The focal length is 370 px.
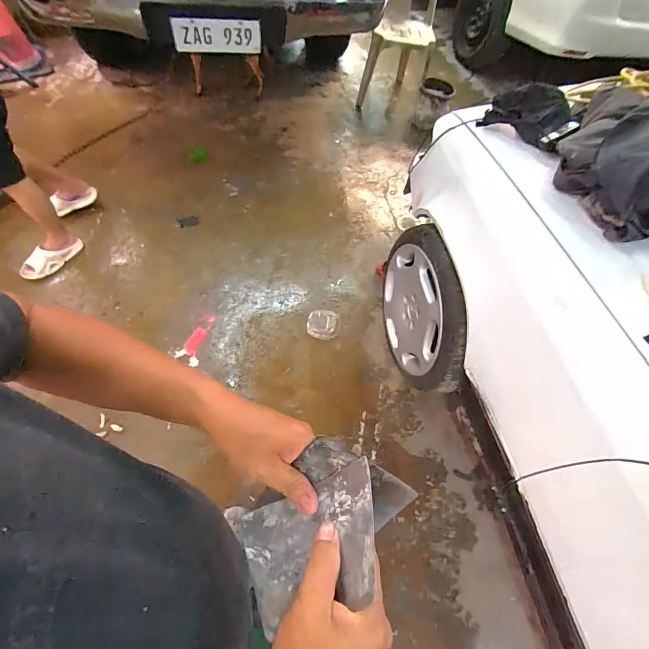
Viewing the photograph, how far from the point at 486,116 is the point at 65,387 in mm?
1321

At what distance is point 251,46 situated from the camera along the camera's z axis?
1.849 m

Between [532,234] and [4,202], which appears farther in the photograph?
[4,202]

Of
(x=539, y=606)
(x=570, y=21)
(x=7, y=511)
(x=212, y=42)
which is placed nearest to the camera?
(x=7, y=511)

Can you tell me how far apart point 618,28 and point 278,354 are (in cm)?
246.0

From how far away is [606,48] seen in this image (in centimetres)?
203.3

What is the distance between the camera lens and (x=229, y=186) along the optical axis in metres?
2.225

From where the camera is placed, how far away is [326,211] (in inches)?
84.03

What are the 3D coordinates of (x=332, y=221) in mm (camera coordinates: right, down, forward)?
(47, -590, 2106)

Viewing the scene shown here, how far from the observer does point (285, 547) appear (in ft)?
1.050

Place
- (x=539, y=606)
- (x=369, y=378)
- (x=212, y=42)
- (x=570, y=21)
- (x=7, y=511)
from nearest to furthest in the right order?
(x=7, y=511)
(x=539, y=606)
(x=369, y=378)
(x=212, y=42)
(x=570, y=21)

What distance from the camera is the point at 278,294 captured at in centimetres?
185.0

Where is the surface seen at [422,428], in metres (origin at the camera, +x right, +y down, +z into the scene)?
(0.399, 0.422, 1.503)

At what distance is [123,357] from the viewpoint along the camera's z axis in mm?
363

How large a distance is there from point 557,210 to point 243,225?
1.608 metres

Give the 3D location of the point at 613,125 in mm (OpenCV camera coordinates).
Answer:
(711, -490, 909)

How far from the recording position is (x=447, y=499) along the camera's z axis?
136.6 cm

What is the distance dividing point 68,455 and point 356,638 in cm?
24.1

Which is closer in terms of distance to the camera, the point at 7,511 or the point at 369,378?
the point at 7,511

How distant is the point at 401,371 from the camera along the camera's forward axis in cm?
151.8

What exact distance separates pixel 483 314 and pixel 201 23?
6.014 ft

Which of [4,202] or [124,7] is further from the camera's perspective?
[4,202]

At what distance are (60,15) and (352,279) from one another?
1.772 m
